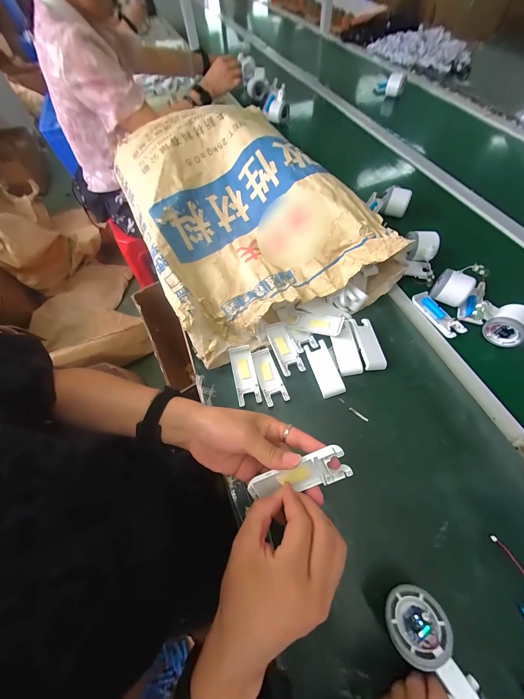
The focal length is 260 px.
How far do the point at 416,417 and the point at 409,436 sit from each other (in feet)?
0.102

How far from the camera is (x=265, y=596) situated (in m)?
0.196

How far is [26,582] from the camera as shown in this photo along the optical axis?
20.0cm

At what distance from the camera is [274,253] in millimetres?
563

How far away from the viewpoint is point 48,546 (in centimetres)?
22.4

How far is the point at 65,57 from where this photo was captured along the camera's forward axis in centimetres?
75.1

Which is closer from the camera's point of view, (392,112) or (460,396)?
(460,396)

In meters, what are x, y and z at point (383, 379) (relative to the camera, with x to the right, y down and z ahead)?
(0.205, 0.051, 0.435)

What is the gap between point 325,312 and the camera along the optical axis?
0.492 meters

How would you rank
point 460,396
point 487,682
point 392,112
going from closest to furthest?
point 487,682 → point 460,396 → point 392,112

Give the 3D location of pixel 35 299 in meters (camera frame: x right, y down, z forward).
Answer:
(-1.546, -0.340, 1.751)

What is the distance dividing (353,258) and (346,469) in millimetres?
359

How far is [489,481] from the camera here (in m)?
0.356

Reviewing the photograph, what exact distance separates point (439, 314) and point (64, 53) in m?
1.228

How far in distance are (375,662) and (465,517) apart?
19.9cm

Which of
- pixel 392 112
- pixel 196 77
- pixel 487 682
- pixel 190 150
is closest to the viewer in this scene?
pixel 487 682

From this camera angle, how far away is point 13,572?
0.196 meters

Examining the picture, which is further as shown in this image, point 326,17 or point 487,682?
point 326,17

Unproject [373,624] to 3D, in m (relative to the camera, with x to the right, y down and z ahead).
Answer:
(0.130, 0.320, 0.298)

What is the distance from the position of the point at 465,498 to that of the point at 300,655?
0.922 feet

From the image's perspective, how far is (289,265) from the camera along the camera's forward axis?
587 millimetres

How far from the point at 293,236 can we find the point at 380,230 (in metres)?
0.166

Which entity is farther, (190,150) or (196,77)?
(196,77)
